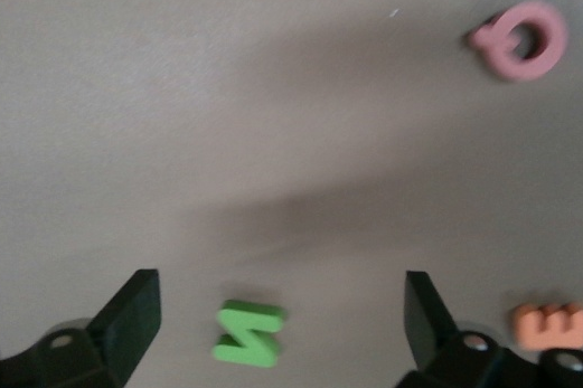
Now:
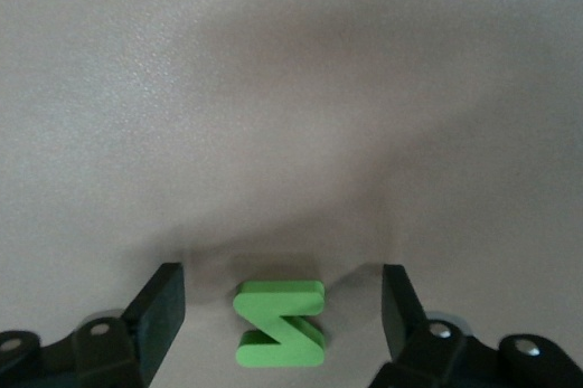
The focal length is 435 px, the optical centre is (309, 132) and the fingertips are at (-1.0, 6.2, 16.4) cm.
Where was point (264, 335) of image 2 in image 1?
[235, 340]
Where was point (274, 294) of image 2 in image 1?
[247, 313]
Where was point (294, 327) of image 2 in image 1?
[258, 337]
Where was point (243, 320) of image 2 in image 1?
[221, 327]
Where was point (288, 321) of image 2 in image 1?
[254, 333]
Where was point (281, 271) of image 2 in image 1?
[255, 297]
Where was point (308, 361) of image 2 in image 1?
[262, 363]
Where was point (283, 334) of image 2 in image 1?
[249, 341]
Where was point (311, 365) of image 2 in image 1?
[264, 366]
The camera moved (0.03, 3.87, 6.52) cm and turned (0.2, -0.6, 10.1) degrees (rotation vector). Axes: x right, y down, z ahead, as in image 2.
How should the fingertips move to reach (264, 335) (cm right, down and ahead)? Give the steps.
In image 1: (235, 340)
Lens distortion: small, but the shift is too small to rely on once the turn is undone
Depth by eye: about 16.0 cm
Right of the camera = (x - centre x) * depth / focal length = (264 - 309) * 16.0 / 435 = -1.7 cm
Down from the camera = (y - centre y) * depth / focal length = (335 - 132) * 16.0 / 435 = 7.5 cm
From the fingertips = (right, down, depth) - fingertips = (-1.7, 7.5, 16.0) - (-1.0, 6.2, 16.4) = (-0.7, 1.3, -0.4) cm
Between the fingers? maybe
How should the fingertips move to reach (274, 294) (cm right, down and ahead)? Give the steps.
In image 1: (247, 313)
Lens distortion: small
Corrected for the turn = (247, 313) rotated by (-0.2, 0.6, -10.1) degrees = (284, 322)
Disparity in y = 322 - 294 = 28 px
Pixels from centre = 322 - 132 = 190 px
Depth = (focal length * move down - pixels from centre * move ahead) / disparity = (435 * 3.87 - 190 * 6.52) / 28 = (1683.45 - 1238.8) / 28 = 444.65 / 28 = 15.9 cm
Right of the camera = (x - centre x) * depth / focal length = (274 - 309) * 15.9 / 435 = -1.3 cm
Down from the camera = (y - centre y) * depth / focal length = (294 - 132) * 15.9 / 435 = 5.9 cm
From the fingertips = (right, down, depth) - fingertips = (-1.3, 5.9, 15.9) - (-1.0, 6.2, 16.4) = (-0.3, -0.3, -0.5) cm
Between the fingers? yes
